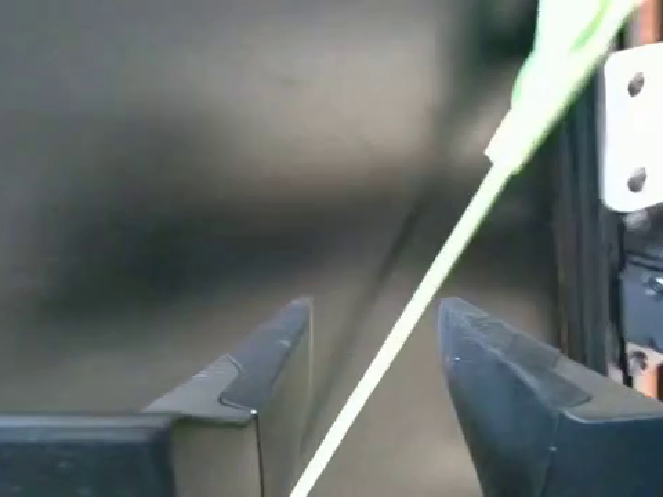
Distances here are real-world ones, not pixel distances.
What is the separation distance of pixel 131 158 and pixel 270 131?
3.7cm

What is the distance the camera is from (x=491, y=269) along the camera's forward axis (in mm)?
160

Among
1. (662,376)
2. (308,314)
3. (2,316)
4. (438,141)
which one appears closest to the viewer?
(308,314)

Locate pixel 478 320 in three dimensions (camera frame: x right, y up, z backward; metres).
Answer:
(0.030, -0.015, -0.090)

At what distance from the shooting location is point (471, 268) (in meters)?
0.158

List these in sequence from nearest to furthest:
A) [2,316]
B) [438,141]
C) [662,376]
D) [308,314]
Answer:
[308,314] < [2,316] < [438,141] < [662,376]

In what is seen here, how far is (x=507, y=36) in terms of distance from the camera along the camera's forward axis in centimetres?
14.2

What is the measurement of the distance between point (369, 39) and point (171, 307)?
0.097 metres

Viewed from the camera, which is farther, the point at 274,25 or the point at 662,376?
the point at 662,376

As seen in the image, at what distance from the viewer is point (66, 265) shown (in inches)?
4.75

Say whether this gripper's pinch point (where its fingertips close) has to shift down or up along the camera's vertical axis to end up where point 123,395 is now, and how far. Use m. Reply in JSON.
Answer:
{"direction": "down", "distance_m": 0.025}

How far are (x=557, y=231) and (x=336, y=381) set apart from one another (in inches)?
3.81

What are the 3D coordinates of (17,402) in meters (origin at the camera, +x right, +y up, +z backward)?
(-0.086, -0.042, -0.124)

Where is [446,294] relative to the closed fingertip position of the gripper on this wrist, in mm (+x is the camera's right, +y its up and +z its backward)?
(27, 1, -48)

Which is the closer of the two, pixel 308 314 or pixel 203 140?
pixel 308 314

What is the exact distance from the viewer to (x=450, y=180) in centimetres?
14.7

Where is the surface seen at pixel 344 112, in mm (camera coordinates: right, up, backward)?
(4, 40, -133)

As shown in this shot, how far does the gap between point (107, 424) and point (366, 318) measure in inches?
4.64

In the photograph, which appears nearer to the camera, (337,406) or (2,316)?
(2,316)

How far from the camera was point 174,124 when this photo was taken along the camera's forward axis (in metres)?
0.121

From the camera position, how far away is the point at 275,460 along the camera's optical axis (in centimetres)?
6.7

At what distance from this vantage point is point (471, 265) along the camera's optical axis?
157 mm

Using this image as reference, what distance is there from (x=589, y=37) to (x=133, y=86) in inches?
4.99

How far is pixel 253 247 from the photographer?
134 mm

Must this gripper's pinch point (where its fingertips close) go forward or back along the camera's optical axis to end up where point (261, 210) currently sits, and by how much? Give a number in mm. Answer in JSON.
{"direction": "forward", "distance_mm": 23}

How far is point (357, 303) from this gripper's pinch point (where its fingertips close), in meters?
0.039

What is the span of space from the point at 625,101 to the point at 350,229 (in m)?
0.096
